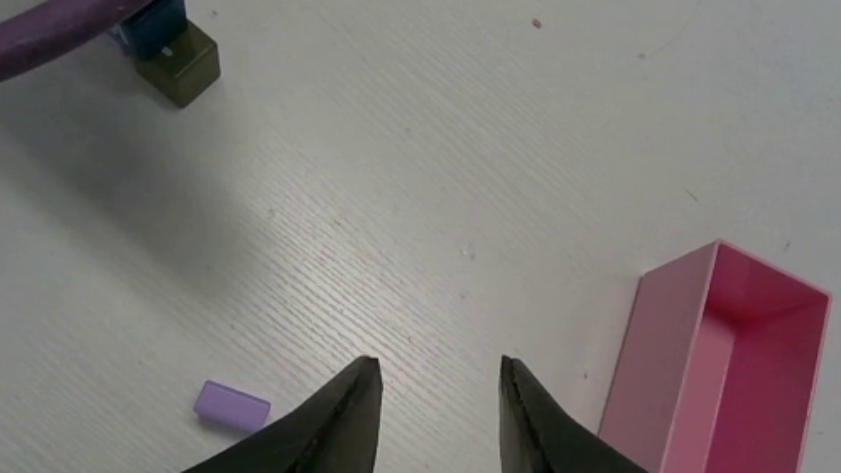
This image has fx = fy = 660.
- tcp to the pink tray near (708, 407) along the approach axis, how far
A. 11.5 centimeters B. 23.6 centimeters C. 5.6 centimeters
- A.
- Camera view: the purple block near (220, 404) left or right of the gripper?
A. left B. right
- A.
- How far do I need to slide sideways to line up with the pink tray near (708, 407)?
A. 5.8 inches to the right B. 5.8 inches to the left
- A.
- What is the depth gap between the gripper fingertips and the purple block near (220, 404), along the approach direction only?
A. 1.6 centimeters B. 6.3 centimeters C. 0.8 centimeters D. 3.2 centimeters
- B.
